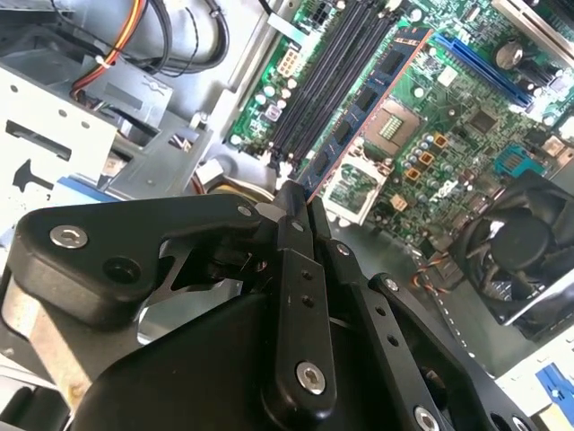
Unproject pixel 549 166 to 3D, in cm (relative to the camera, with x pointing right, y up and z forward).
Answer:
(22.5, 4.1, 30.0)

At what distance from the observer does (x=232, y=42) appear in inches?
11.38

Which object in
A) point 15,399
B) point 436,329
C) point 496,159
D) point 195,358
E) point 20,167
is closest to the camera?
point 195,358

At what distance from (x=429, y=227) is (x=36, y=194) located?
33.2cm

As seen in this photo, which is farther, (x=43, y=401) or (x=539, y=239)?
(x=43, y=401)

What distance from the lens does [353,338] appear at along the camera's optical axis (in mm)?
85

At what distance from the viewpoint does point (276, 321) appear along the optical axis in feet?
0.240

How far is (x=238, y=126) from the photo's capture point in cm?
30.9

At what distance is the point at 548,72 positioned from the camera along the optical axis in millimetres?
288

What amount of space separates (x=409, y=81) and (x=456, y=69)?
39 mm

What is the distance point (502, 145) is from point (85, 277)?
35.9 cm

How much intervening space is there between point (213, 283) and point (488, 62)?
0.296 m

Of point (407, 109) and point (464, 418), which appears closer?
point (464, 418)

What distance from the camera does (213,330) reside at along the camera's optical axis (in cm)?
7.2

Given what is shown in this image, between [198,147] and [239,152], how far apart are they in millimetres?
58

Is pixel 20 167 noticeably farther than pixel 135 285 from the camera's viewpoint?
Yes

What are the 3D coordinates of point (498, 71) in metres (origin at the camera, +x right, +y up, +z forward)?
(0.174, 0.118, 0.288)

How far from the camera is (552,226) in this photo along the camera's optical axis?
9.54 inches

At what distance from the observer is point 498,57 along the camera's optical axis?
281 millimetres

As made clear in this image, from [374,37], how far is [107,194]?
0.223 m

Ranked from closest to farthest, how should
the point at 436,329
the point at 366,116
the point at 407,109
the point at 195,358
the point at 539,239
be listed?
the point at 195,358
the point at 436,329
the point at 366,116
the point at 539,239
the point at 407,109

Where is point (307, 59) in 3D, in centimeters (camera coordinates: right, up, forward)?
(1.6, 12.2, 27.8)

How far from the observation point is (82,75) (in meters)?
0.243
